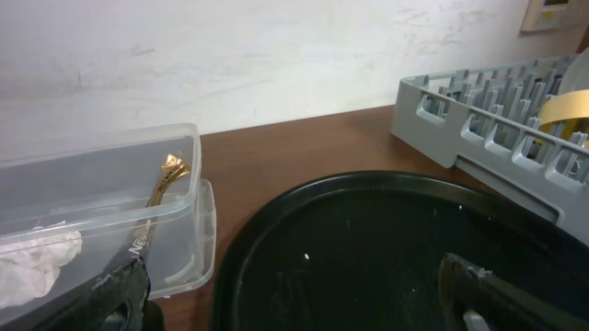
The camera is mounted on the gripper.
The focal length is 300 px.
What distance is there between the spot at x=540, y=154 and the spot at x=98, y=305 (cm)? Roughly 43.2 cm.
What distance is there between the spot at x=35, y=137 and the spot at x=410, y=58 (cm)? Roughly 76.2 cm.
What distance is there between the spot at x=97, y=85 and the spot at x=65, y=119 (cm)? Roughly 8.2 cm.
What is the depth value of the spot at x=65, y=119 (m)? Roughly 0.516 m.
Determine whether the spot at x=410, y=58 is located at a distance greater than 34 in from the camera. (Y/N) N.
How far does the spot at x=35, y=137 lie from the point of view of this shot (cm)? Roughly 51.5 cm.
